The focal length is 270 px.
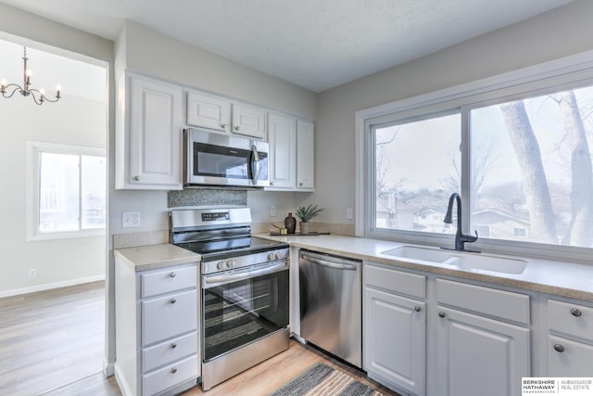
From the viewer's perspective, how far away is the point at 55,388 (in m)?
1.84

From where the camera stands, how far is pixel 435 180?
2.29 m

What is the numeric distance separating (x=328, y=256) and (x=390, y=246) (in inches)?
21.3

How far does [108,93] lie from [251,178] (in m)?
1.23

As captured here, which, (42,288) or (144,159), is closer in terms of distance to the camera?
(144,159)

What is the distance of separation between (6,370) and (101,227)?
257 cm

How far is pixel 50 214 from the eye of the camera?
3891mm

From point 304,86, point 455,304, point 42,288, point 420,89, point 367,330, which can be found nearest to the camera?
point 455,304

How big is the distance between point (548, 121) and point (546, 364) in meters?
1.46

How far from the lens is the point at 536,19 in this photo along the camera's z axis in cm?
175

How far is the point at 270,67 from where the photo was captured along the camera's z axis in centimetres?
250

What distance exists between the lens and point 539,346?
1.26 m

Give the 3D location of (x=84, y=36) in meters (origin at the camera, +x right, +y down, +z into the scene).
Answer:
(-1.52, -1.16, 1.95)

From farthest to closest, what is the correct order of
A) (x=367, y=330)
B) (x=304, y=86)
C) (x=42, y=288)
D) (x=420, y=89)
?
(x=42, y=288), (x=304, y=86), (x=420, y=89), (x=367, y=330)

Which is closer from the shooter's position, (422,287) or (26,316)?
(422,287)

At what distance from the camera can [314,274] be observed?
219cm

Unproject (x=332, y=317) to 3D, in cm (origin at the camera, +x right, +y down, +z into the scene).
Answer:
(28, 92, 210)

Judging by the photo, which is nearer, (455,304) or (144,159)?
(455,304)

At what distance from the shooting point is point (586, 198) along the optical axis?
1.64m

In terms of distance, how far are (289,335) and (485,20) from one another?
2.75 meters

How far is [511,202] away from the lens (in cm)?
191

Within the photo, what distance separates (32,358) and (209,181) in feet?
6.61

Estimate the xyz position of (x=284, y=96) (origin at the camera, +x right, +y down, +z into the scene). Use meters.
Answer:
(-0.12, -1.03, 2.78)
